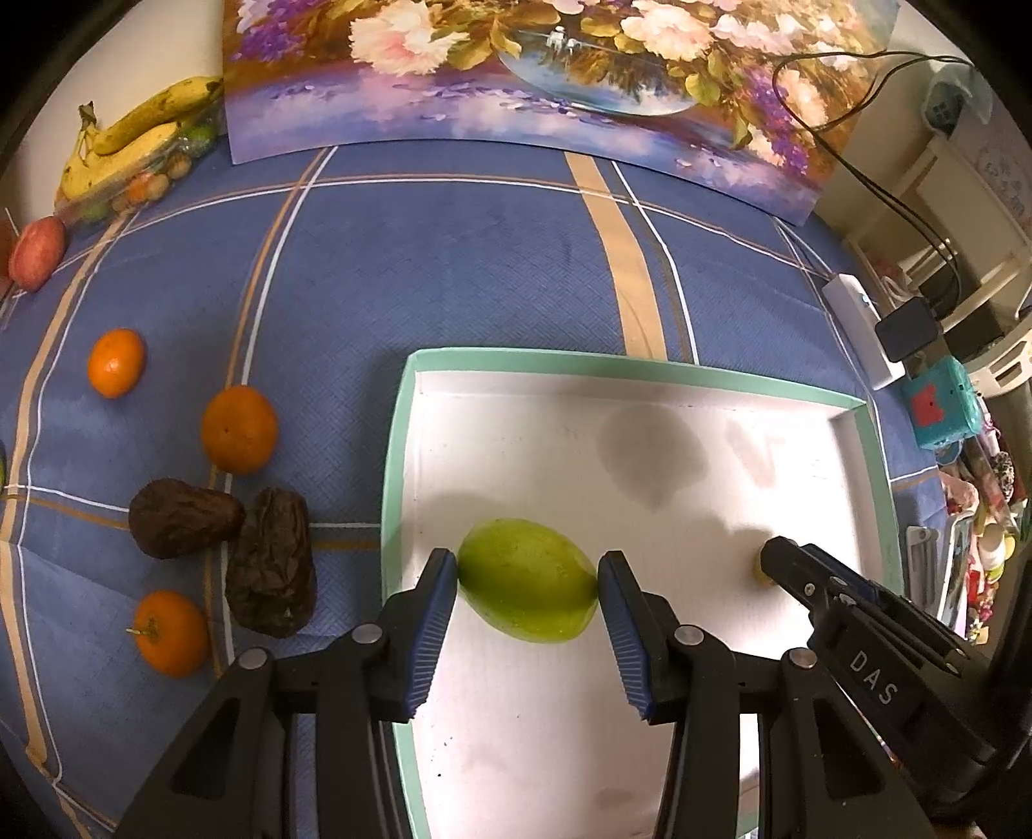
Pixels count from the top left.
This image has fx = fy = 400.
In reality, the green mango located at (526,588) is 4.7 cm wide.
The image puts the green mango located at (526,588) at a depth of 10.9 cm.
